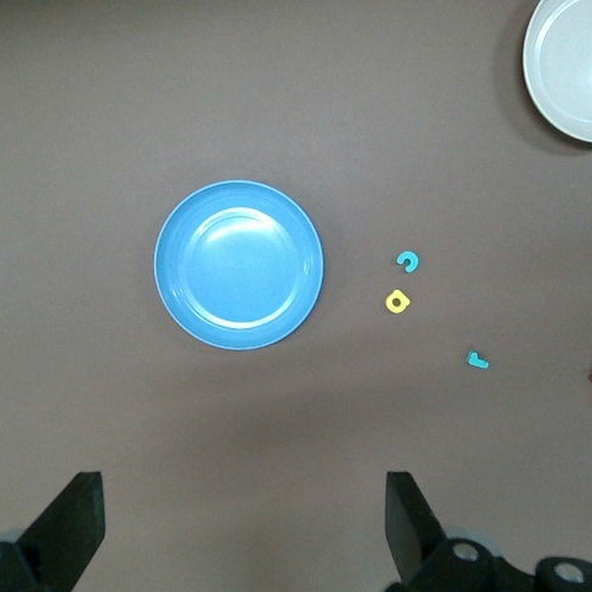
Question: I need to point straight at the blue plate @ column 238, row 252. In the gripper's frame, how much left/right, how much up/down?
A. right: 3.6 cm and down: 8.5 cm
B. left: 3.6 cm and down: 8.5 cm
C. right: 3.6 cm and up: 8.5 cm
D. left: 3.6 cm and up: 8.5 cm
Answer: D.

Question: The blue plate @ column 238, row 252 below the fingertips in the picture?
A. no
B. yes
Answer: A.

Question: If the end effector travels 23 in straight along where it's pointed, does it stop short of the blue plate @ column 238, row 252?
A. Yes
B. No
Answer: B.

